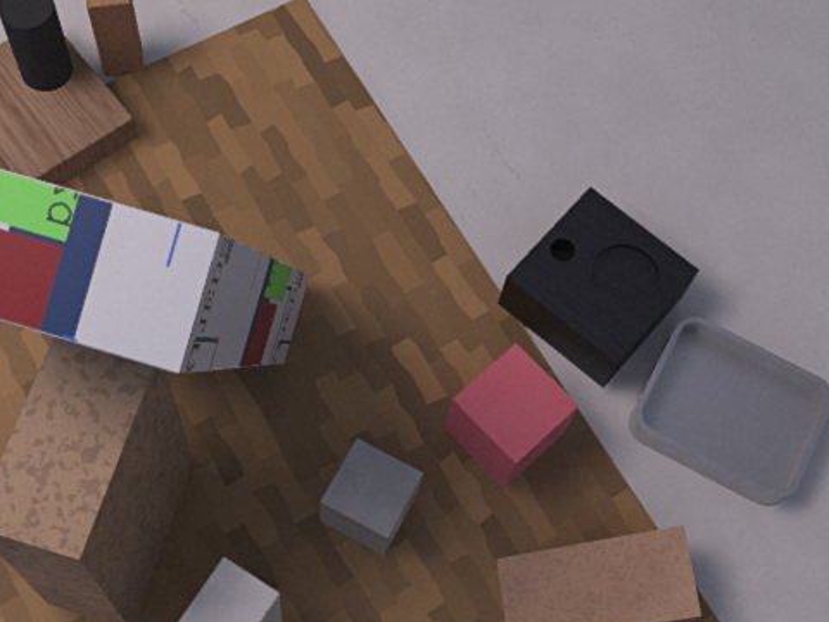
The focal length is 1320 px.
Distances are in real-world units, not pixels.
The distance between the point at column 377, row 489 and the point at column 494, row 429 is 6.0cm.
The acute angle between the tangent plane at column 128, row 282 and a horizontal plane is 23°.
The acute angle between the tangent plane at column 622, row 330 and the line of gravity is 90°.
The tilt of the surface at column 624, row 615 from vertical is 67°.
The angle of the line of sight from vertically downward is 24°.
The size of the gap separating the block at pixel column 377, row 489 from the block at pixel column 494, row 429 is 3.3cm.
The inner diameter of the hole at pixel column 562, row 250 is 1.3cm.
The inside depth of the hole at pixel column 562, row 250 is 1.2cm.
